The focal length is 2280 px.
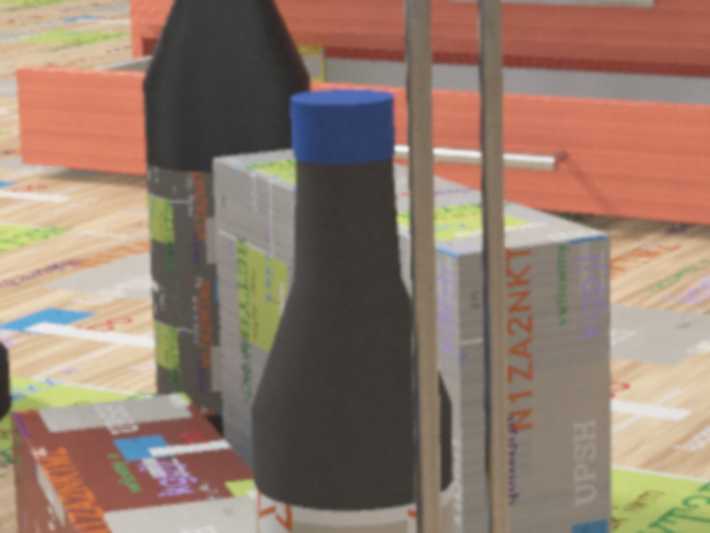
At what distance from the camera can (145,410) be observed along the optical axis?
0.931m

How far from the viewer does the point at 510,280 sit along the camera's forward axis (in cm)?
74.1

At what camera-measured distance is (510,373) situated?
0.747 metres

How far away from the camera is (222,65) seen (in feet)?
3.244

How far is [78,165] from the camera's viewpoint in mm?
1788

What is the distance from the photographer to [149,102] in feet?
3.308

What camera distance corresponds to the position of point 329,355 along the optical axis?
0.656 metres

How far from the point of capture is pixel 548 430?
0.758 m

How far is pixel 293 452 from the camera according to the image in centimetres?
66.0

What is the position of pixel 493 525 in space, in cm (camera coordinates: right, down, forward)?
(3.8, 7.1, 62.4)

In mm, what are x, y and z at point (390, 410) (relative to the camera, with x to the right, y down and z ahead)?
(10, 41, 656)
